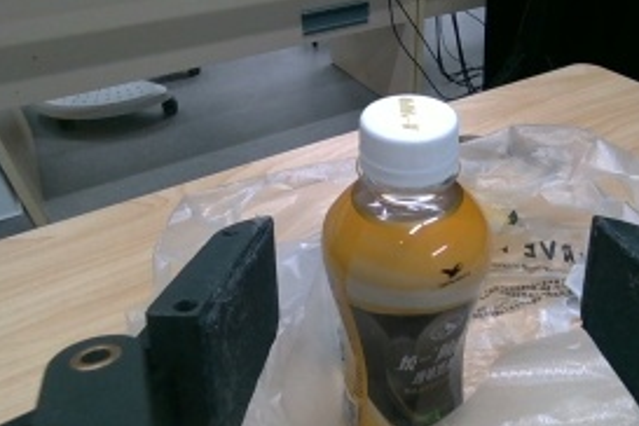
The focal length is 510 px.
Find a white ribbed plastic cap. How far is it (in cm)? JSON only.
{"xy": [408, 122], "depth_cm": 14.8}
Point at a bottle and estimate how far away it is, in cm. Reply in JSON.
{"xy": [406, 235], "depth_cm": 15.5}
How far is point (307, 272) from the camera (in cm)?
24.1
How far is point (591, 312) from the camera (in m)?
0.102
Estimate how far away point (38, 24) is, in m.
1.089
